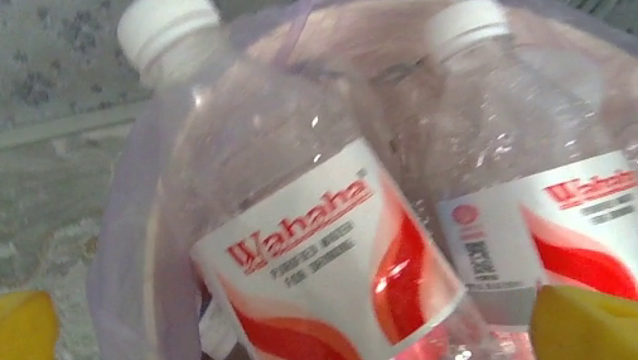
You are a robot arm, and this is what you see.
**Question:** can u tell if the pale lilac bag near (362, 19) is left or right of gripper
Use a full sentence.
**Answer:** To center on the pale lilac bag near (362, 19), the arm must translate right.

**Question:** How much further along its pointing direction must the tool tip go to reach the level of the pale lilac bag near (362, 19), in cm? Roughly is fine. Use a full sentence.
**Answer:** To be level with the pale lilac bag near (362, 19), the gripper must still advance 15 cm.

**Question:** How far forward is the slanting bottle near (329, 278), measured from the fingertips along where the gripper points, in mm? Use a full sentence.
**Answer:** The along-axis distance from the fingertips to the slanting bottle near (329, 278) works out to 26 mm.

